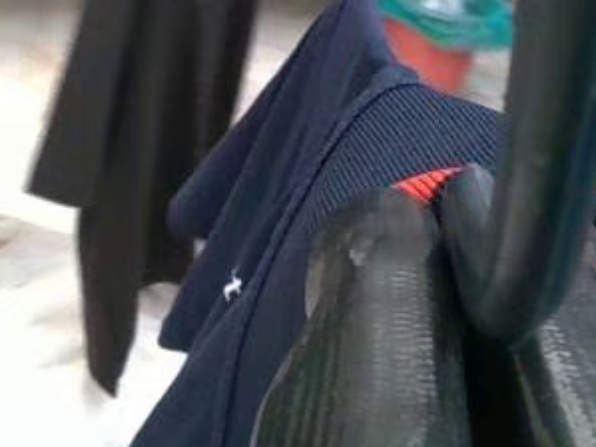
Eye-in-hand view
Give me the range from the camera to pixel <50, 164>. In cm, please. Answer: Around 75.5 cm.
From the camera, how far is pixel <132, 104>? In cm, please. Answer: Around 74.2 cm.
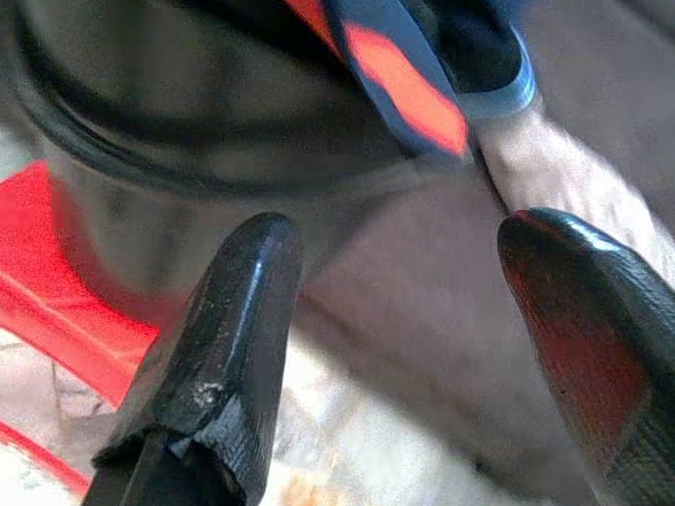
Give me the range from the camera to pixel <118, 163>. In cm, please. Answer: Around 19.9 cm.
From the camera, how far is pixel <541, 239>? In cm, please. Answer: Around 8.8 cm.
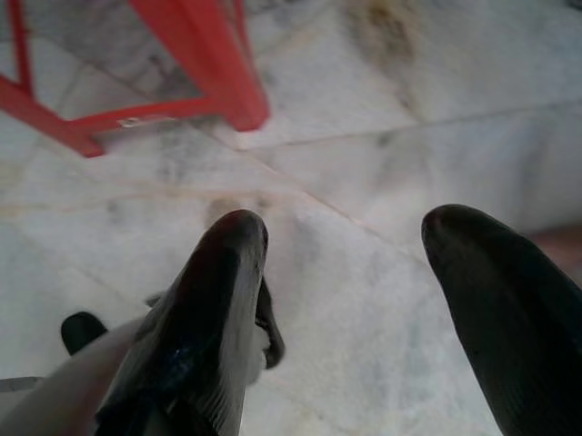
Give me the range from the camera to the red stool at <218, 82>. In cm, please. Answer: Around 41.3 cm.
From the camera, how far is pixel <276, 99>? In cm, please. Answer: Around 61.9 cm.
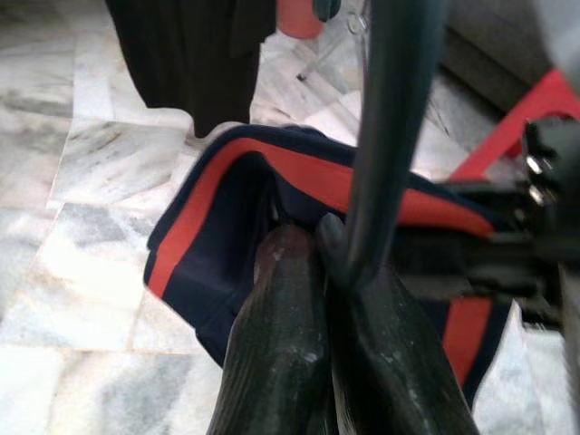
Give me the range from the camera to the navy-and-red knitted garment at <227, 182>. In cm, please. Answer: Around 12.1 cm.
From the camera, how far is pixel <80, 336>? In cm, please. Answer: Around 74.1 cm.
